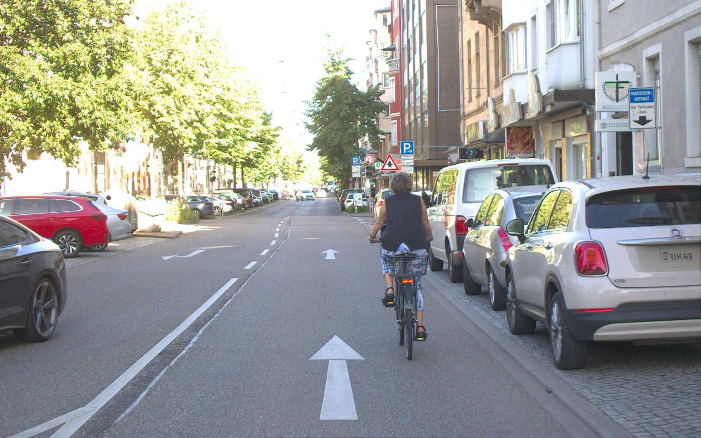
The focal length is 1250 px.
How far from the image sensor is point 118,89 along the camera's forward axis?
1500 inches

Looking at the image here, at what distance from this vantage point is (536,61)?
125ft

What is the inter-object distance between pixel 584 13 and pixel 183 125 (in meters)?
35.9

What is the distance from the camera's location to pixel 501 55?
155 ft

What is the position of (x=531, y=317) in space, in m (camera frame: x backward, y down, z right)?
(-12.63, 1.03, 1.85)

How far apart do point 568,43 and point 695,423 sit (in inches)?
1026

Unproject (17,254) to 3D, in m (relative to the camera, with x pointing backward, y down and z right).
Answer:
(-11.88, 0.38, -3.14)

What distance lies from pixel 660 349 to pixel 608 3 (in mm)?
18351

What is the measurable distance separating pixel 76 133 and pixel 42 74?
2.24 metres

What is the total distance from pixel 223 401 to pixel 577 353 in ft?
9.62

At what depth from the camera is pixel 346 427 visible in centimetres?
803

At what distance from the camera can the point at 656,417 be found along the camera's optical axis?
8118mm

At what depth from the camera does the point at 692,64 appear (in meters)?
22.0

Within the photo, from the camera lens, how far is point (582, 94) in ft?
95.0

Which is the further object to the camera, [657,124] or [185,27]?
[185,27]

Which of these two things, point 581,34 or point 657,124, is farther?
point 581,34

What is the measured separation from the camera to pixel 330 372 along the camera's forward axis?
34.2 feet

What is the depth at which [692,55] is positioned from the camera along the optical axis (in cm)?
2195

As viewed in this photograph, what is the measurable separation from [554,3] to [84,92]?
48.1 ft

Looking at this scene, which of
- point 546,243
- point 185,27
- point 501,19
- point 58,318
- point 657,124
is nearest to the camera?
point 546,243

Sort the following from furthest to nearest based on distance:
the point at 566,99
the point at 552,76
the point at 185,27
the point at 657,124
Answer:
the point at 185,27
the point at 552,76
the point at 566,99
the point at 657,124

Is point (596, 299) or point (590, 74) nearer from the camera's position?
point (596, 299)

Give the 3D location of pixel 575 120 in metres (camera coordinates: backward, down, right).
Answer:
(-33.27, -2.49, 6.05)
